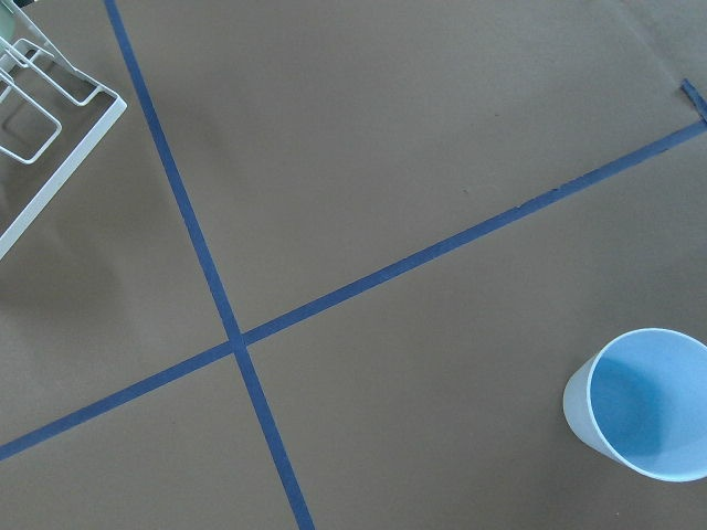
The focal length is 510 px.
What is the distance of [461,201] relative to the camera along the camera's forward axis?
0.393m

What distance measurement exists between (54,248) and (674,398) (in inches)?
18.01

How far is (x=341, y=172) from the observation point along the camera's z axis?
1.345 feet

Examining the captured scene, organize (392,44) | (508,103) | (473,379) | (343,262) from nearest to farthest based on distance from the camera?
(473,379)
(343,262)
(508,103)
(392,44)

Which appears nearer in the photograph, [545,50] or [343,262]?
[343,262]

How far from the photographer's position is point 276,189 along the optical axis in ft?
1.349

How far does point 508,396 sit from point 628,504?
3.77 inches

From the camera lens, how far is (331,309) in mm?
379

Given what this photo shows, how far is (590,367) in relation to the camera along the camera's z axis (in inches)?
10.93

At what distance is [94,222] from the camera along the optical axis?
0.418m

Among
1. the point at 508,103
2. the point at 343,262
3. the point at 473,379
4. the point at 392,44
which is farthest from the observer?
the point at 392,44

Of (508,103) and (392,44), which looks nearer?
(508,103)

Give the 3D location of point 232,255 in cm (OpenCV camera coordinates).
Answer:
(-9.4, -1.0, 39.8)

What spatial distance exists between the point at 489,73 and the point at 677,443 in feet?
0.986

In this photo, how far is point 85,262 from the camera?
1.340ft

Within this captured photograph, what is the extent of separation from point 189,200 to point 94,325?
12.0cm

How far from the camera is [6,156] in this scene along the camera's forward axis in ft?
1.440

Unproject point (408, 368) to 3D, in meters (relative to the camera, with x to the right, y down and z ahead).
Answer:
(0.038, 0.071, 0.361)

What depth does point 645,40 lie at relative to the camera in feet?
1.370

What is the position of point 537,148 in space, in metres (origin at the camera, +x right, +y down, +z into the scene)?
(0.142, -0.093, 0.400)

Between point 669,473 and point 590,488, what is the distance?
0.070 meters

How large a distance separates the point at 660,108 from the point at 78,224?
0.472 meters

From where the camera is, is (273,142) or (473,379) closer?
(473,379)
